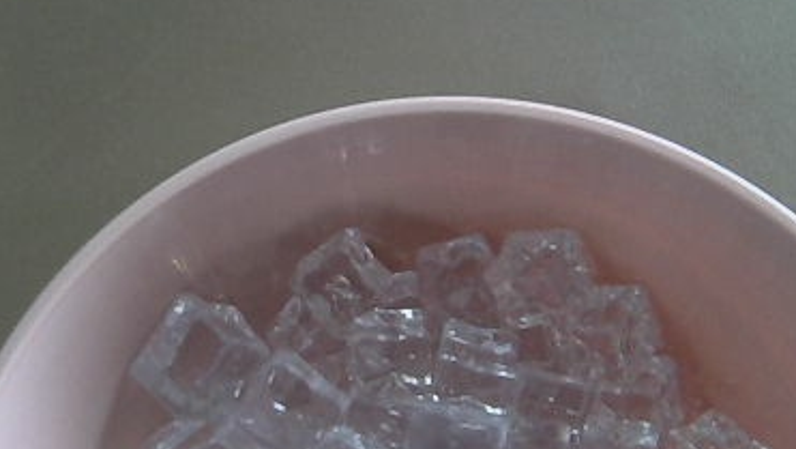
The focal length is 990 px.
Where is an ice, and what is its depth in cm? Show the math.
Pixel: (198, 357)
Edges: (157, 328), (242, 387)
Apparent size = √((242 - 157)² + (387 - 328)²) = 103 px
True size ≈ 2.5 cm
Distance = focal length × true size / apparent size = 990 × 2.5 / 103 = 24.0 cm
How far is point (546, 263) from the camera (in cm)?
24.6
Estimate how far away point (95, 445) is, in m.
0.243
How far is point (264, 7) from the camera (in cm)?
30.5
